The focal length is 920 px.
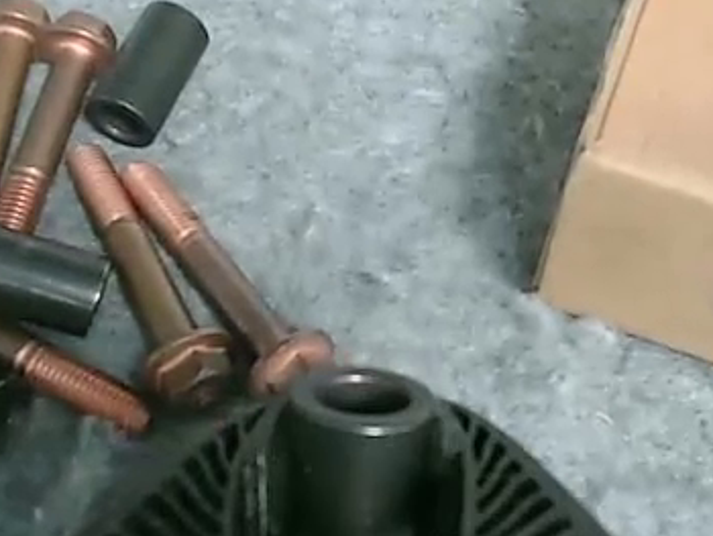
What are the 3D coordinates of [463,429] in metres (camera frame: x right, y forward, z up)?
(0.014, 0.120, -0.021)

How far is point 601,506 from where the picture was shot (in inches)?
6.76

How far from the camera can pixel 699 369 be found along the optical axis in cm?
18.5

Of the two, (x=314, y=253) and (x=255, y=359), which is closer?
(x=255, y=359)

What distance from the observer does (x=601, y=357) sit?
0.188 metres

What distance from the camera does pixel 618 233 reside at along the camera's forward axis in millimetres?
162

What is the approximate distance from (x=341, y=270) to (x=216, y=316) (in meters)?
0.029

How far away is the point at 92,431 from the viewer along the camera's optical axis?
181 mm

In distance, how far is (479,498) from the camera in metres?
0.106

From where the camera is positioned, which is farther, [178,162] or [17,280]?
[178,162]

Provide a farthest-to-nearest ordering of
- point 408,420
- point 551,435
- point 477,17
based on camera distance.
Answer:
1. point 477,17
2. point 551,435
3. point 408,420

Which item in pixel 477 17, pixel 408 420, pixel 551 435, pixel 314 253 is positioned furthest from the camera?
pixel 477 17

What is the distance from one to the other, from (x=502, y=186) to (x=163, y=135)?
0.269 feet

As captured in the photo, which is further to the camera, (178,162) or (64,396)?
(178,162)

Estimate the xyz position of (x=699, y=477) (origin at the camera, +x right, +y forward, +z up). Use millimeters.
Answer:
(66, 174, -40)

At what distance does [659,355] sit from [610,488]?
31 mm

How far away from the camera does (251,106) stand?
227 millimetres

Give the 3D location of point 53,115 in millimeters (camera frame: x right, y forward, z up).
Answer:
(-70, 218, 36)

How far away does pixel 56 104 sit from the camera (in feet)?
0.719

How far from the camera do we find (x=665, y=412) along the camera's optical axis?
181 millimetres

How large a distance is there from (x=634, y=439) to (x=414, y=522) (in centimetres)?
7.4

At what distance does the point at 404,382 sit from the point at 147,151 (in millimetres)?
118

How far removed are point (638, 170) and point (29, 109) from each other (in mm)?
154
